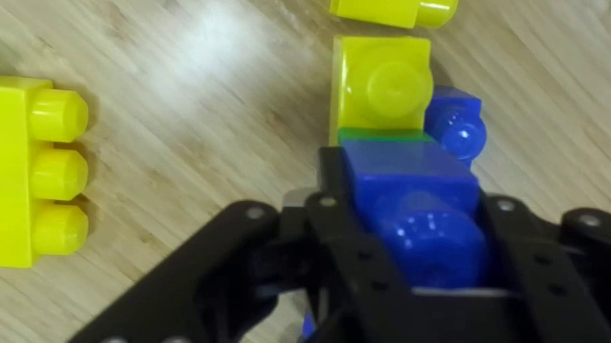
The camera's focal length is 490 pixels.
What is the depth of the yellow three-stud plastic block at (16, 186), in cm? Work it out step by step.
True span ≈ 9.7 cm
Opposite edges: (16, 78), (16, 266)
Apparent span = 266 - 78 = 188 px
Distance = focal length × true span / apparent span = 490 × 9.7 / 188 = 25.3 cm
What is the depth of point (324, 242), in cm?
10.2
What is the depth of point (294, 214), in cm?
12.6
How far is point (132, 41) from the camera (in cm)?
25.7
